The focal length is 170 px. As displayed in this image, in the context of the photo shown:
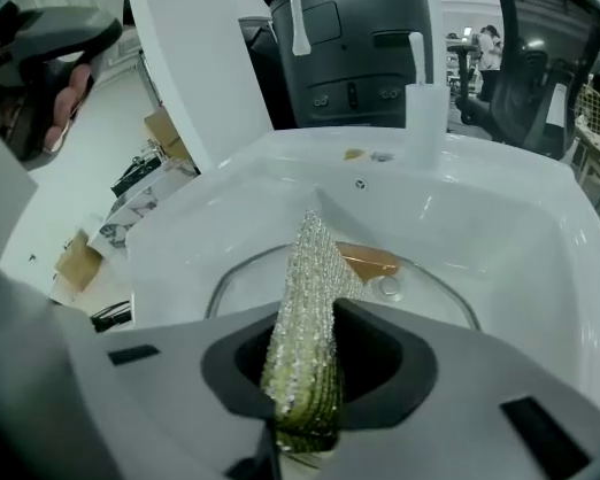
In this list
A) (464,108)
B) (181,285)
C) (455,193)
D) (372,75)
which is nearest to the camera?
(455,193)

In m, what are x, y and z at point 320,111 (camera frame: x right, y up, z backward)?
(0.064, 0.466, -0.525)

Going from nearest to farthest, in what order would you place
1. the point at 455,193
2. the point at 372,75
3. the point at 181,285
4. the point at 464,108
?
the point at 455,193, the point at 181,285, the point at 372,75, the point at 464,108

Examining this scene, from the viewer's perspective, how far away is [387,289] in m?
0.28

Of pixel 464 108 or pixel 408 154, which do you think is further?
pixel 464 108

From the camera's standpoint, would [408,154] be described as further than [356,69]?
No

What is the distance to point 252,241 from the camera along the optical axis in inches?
12.75

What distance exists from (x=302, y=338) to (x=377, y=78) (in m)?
0.63

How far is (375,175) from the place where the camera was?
0.25m

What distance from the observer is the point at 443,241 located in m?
0.23

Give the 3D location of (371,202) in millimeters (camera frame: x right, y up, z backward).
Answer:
(127, 65, -283)

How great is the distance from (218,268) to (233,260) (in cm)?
3.0

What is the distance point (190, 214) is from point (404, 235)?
0.44m

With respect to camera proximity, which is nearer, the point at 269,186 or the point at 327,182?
the point at 327,182

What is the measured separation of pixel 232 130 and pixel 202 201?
0.24 m

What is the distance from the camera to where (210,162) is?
441mm

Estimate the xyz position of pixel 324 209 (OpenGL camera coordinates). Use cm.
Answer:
(5.3, 6.6, -36.7)

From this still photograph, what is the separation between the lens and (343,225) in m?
0.36

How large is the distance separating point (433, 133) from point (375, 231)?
0.647 feet

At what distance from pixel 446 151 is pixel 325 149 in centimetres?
22.9

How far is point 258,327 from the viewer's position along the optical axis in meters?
0.07

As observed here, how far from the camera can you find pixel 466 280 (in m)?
0.22

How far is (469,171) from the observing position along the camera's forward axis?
161 millimetres
